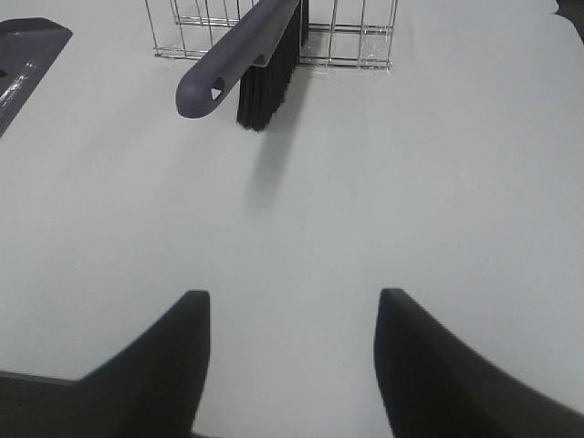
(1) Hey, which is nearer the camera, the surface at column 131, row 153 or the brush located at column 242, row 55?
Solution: the brush located at column 242, row 55
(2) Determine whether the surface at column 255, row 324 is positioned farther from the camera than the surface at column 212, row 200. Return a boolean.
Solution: false
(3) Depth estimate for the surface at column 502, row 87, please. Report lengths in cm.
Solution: 54.9 cm
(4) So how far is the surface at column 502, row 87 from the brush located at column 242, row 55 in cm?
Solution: 34.1 cm
